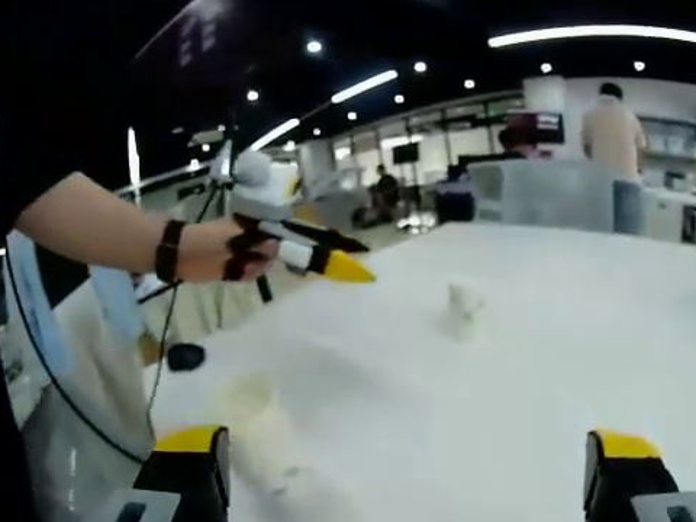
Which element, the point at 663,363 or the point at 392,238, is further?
the point at 392,238

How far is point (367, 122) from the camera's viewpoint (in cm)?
562.9

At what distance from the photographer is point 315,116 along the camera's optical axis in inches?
220.40

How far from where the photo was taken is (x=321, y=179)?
5785mm

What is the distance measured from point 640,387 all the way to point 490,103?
5.856 metres

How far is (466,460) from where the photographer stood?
0.212m

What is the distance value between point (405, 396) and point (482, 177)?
7.044 feet

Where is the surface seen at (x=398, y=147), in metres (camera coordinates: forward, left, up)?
(4.808, -0.759, 1.893)

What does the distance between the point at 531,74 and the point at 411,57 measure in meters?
2.084

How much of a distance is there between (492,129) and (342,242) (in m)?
5.595

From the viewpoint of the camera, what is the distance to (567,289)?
46.4cm

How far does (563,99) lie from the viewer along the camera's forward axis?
3499 millimetres

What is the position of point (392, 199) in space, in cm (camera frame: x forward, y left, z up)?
(565.1, -79.8, 115.9)

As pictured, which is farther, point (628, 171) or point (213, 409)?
point (628, 171)

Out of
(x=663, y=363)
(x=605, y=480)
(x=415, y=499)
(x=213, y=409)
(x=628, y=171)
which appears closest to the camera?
(x=605, y=480)

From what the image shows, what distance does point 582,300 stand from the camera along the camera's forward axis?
0.411 m

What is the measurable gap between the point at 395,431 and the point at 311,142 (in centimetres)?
604.0

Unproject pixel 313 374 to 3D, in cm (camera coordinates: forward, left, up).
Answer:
(40.4, 5.1, -15.5)

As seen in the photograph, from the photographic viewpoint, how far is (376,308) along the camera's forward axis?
0.575 metres

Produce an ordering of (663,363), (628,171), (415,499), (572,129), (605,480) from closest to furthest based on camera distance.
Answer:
1. (605,480)
2. (415,499)
3. (663,363)
4. (628,171)
5. (572,129)

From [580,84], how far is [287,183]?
17.453 ft

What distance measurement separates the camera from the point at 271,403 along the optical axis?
0.194 meters

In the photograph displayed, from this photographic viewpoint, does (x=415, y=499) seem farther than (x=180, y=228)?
No
